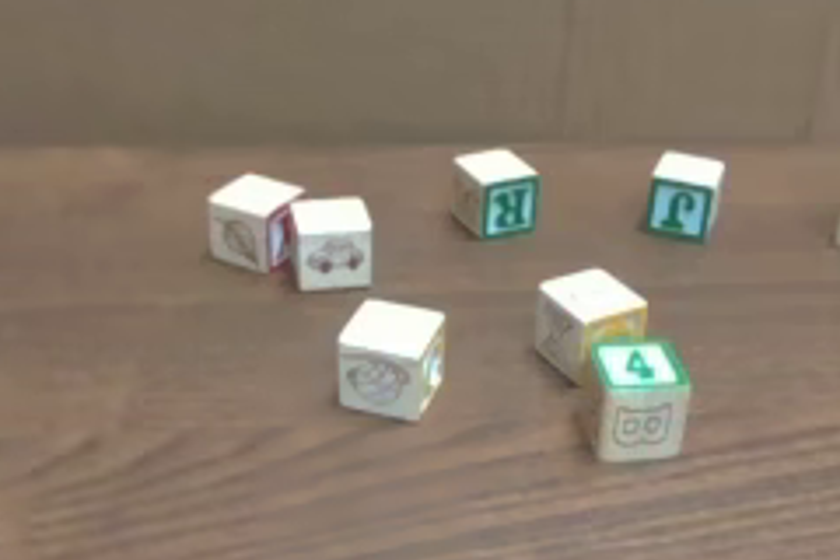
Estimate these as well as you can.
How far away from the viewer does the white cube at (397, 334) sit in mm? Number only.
399

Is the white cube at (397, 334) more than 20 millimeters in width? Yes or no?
yes

